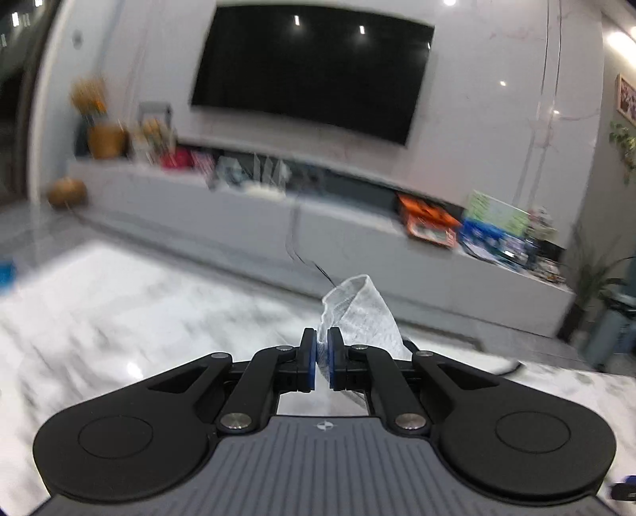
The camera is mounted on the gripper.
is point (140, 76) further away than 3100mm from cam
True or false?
False

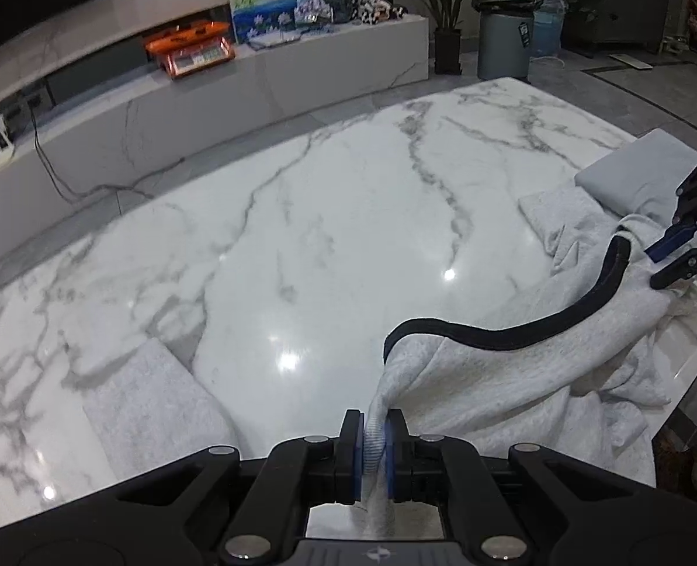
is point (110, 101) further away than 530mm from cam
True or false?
True

